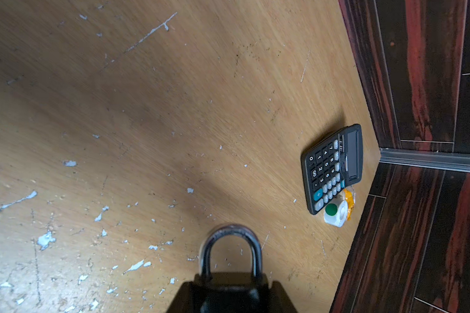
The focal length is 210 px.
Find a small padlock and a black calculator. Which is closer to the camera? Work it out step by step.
Small padlock: at (229, 295), depth ≈ 7.9 cm
Black calculator: at (332, 160), depth ≈ 38.0 cm
Comparison: 7.9 < 38.0
Closer to the camera: small padlock
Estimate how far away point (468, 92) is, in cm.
41.7
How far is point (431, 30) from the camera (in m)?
0.359
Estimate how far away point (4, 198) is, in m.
0.133
